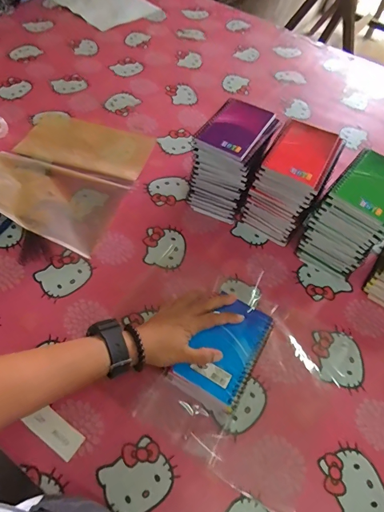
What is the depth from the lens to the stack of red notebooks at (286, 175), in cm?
59.8
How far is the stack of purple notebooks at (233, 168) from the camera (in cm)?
61.9
